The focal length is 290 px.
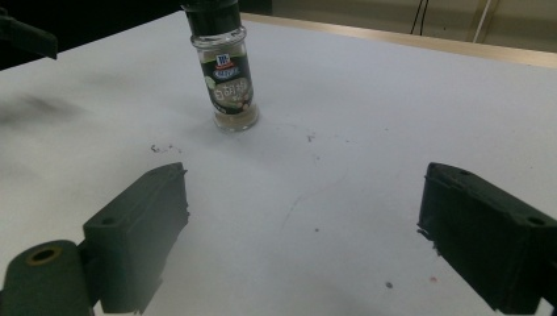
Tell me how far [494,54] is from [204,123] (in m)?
0.372

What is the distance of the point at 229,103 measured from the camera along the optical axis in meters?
0.231

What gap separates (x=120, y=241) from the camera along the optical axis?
61mm

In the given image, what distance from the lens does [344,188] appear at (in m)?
0.189

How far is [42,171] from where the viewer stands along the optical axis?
9.10 inches

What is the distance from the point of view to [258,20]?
0.563m

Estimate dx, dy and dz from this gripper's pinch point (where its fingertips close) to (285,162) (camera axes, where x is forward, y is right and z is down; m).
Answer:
(0.102, -0.003, -0.003)

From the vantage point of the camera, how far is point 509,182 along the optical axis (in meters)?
0.181

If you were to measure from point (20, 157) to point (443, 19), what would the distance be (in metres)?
1.477

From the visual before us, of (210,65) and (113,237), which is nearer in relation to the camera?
(113,237)

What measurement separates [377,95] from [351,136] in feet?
0.232

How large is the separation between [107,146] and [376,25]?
143.1 centimetres

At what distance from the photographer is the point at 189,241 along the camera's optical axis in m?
0.169

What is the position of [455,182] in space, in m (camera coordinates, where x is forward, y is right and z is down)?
(0.081, 0.051, 0.007)

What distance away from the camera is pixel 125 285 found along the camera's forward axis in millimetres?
64

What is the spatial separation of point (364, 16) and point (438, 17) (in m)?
0.322

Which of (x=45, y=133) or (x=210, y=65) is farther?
(x=45, y=133)

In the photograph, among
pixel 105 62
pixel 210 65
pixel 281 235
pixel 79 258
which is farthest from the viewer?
pixel 105 62

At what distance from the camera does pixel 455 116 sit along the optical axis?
0.779 feet

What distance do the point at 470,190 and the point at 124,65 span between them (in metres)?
0.433

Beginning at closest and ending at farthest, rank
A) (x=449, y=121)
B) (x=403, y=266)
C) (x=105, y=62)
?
(x=403, y=266) → (x=449, y=121) → (x=105, y=62)

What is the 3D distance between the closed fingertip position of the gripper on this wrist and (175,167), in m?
0.048

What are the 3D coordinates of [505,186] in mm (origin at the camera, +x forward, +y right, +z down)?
(178, 143, 18)

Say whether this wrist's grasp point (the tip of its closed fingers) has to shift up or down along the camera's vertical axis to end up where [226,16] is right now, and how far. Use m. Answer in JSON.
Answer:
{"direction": "up", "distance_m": 0.103}

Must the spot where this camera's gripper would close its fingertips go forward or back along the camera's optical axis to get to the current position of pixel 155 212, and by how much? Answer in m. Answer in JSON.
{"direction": "back", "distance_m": 0.040}

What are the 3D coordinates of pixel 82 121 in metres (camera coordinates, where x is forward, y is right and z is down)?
(0.287, -0.198, -0.036)
